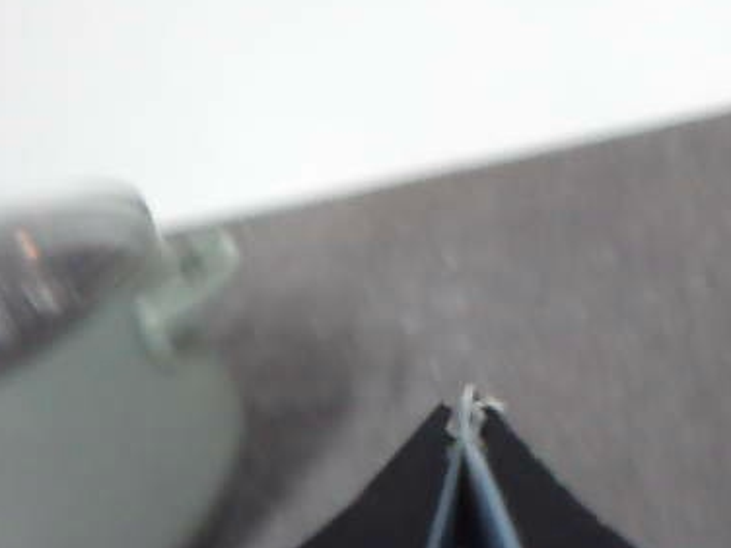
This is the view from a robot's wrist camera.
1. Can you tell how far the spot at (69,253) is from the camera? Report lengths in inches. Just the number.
18.7
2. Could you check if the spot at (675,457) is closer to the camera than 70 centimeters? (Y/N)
Y.
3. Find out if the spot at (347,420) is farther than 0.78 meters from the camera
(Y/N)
N.
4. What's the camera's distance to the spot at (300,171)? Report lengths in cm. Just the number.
83.1
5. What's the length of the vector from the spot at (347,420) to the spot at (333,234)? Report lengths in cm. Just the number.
27.6
